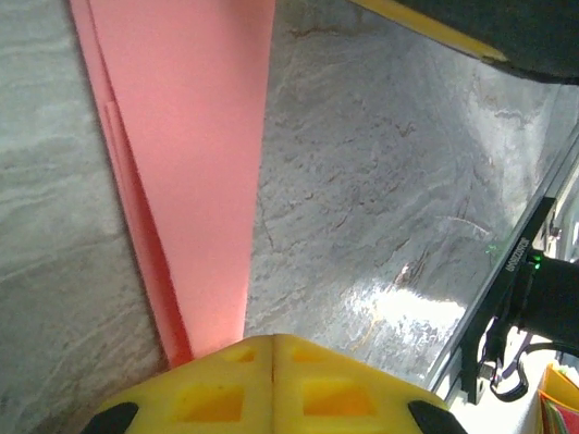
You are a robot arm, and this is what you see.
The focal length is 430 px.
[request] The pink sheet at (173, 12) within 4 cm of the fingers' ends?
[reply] No.
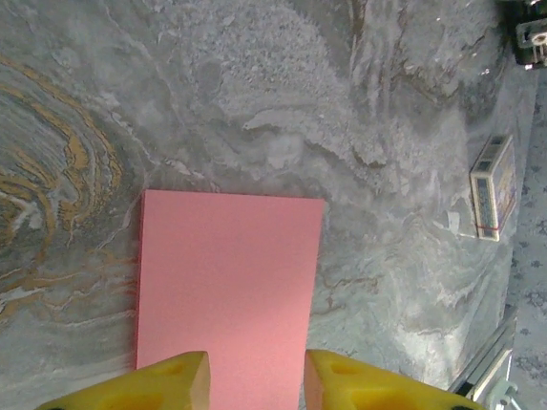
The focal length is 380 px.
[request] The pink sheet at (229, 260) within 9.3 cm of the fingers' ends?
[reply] Yes.
